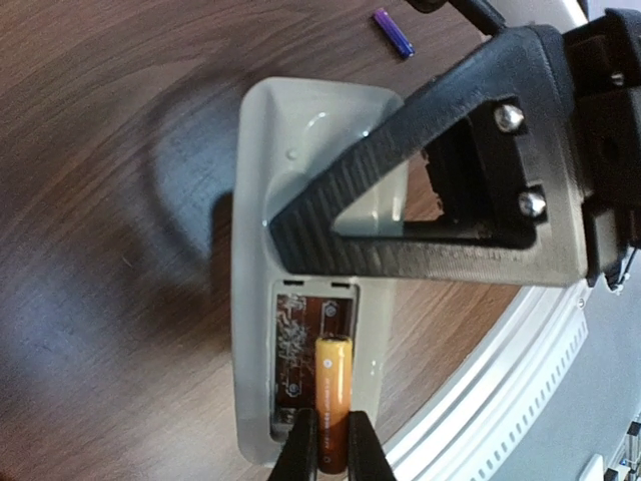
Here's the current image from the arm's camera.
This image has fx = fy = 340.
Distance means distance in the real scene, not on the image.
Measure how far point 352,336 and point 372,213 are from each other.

4 centimetres.

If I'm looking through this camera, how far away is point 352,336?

9 centimetres.

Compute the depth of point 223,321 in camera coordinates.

17 centimetres.

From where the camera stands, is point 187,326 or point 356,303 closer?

Point 356,303.

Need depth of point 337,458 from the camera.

9 centimetres.

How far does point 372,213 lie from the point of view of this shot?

9 centimetres.

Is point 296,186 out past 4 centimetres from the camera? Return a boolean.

True

